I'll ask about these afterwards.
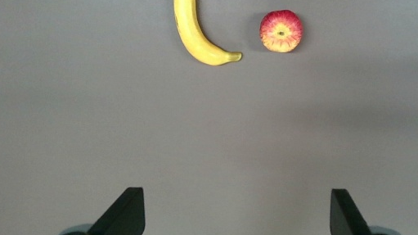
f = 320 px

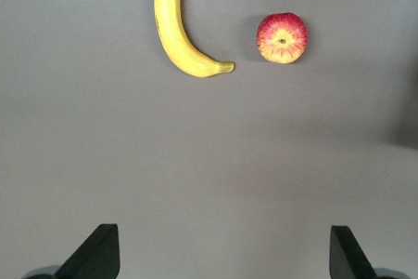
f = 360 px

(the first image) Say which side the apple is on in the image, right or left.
right

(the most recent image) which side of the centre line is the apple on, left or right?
right

